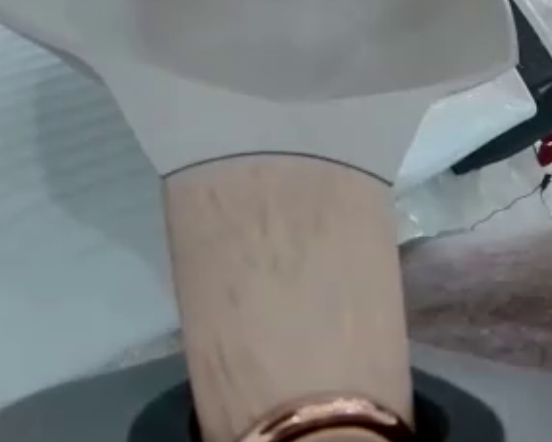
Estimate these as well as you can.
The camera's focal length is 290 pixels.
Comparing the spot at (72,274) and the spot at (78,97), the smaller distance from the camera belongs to the spot at (72,274).
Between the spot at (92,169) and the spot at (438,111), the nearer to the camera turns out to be the spot at (92,169).
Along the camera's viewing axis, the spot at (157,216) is 0.18 m out.
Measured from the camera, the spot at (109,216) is 0.17 m away.
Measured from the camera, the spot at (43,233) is 0.16 m away.
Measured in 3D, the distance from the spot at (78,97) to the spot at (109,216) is 0.10 m.
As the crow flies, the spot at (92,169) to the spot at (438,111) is 0.31 m.
